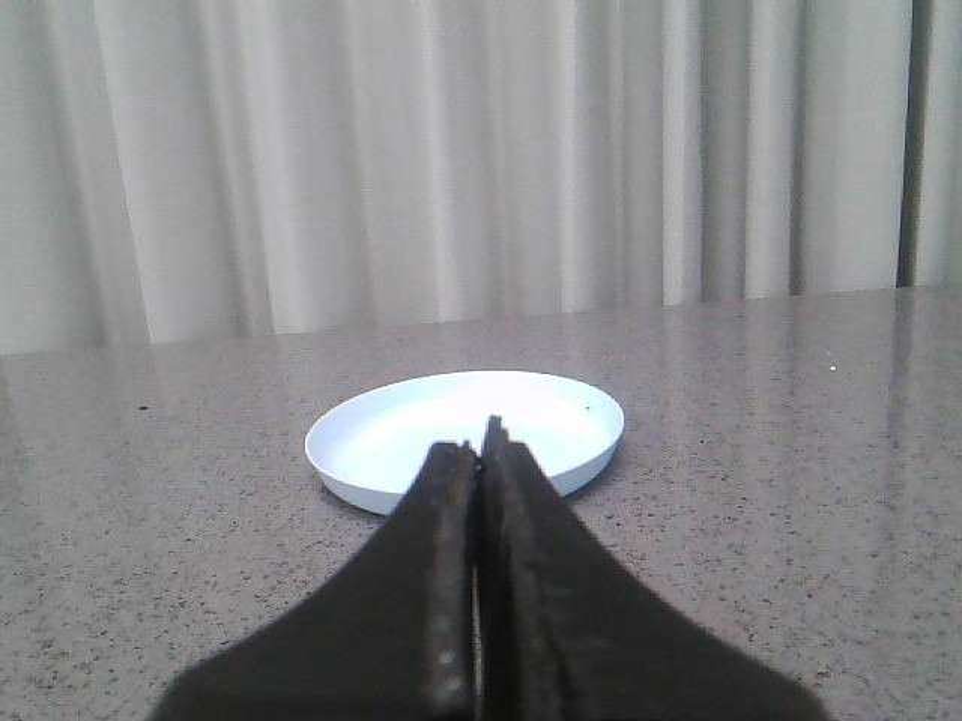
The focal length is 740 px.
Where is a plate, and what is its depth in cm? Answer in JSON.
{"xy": [453, 430], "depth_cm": 48.1}
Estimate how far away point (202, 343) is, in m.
0.769
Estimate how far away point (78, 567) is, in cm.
35.2
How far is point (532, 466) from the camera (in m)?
0.111
